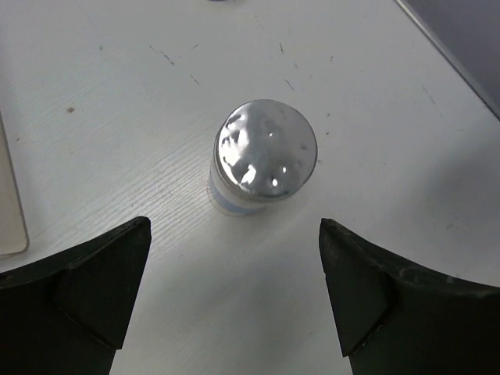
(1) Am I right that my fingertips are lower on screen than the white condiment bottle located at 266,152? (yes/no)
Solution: Yes
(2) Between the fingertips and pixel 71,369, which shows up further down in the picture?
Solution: Pixel 71,369
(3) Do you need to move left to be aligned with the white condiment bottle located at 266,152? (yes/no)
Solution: No
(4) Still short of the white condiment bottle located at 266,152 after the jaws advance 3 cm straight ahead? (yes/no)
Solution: Yes
